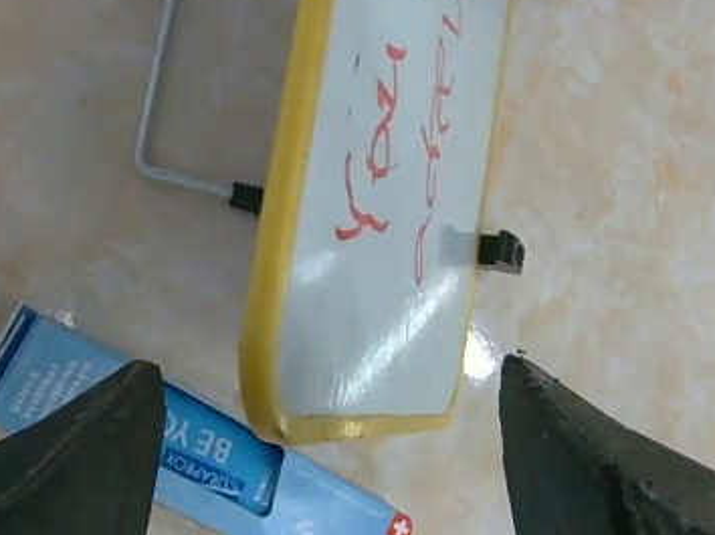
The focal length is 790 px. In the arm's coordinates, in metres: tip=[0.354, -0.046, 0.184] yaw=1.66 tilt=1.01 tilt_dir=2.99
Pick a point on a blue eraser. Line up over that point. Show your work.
Blue eraser: pixel (229, 479)
Spot straight below the gripper: (312, 378)
Gap right in the image ≈ 0.014 m (as if seen from straight overhead; perspective puts the point's pixel left of the landing spot)
Gap up in the image ≈ -0.040 m
Image right, in the arm's axes = (cos(yaw), sin(yaw)) = (cos(1.66), sin(1.66)) = (-0.089, 0.996)
Image up, in the arm's axes = (-sin(yaw), cos(yaw)) = (-0.996, -0.089)
Move = gap right × image right + gap up × image up = 0.014 × (-0.089, 0.996) + (-0.040) × (-0.996, -0.089) = (0.039, 0.018) m
New position = tip + move = (0.354, -0.046) + (0.039, 0.018) = (0.393, -0.028) m
Length of the move = √(0.039² + 0.018²) = 0.043 m
Lined up before moving (within 0.02 m)? 0.043 ≥ 0.02, so no
